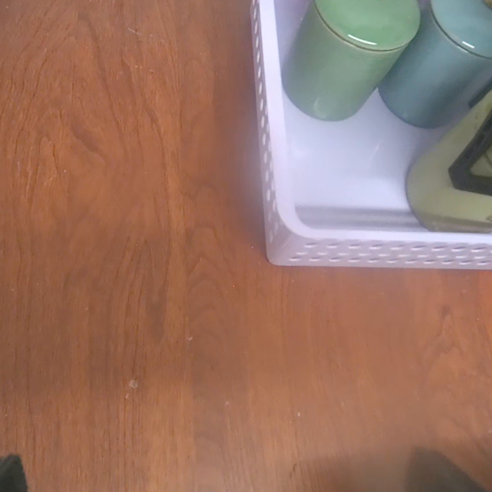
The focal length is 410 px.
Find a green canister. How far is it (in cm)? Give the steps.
Pixel: (361, 21)
Edge pixels: (306, 11), (388, 69)
Size in the image = sqrt((388 - 306)^2 + (69 - 11)^2) = 100 px
Actual size: about 7.2 cm
Depth = focal length * actual size / size in the image = 410 * 7.2 / 100 = 29.5 cm
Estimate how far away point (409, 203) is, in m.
0.341
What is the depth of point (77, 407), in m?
0.257
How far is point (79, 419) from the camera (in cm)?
25.5
